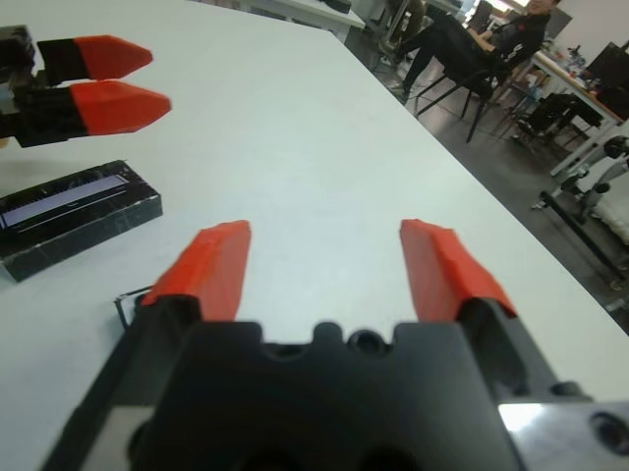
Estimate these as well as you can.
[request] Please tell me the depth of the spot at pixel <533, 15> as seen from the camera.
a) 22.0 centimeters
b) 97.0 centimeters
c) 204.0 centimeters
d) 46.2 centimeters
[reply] c
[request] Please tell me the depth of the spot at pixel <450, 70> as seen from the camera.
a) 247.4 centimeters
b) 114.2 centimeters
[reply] a
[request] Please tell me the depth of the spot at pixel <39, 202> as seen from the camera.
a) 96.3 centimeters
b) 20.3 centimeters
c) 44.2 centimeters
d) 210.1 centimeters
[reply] b
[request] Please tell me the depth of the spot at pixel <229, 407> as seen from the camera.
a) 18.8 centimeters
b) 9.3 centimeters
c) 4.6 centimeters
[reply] c
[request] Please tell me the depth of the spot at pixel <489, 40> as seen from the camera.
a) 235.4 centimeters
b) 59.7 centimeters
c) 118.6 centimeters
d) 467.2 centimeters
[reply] a
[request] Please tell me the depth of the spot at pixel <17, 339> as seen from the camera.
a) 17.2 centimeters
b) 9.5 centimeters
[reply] a
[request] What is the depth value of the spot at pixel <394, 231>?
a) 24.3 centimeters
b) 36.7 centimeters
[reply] b
